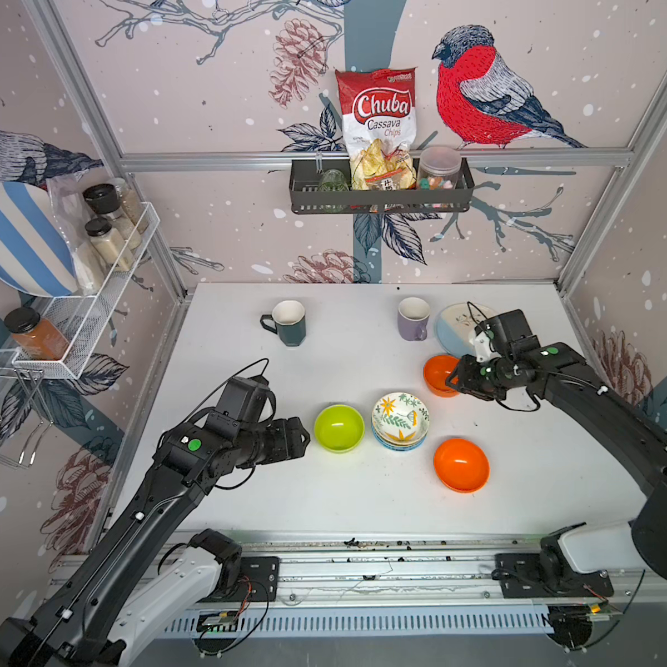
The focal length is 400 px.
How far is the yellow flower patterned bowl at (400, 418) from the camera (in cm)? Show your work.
Endpoints: (381, 398), (420, 438)
Real size ≈ 12.0 cm
Apparent size = sqrt((420 - 381)^2 + (438 - 398)^2) = 56 px
Distance = focal length * real size / apparent size = 400 * 12.0 / 56 = 85.7 cm
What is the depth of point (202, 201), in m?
1.06
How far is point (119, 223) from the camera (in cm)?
84.7
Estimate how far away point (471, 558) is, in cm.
78.1
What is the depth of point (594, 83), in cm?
84.7
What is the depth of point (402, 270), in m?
1.25
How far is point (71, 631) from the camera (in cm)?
38.2
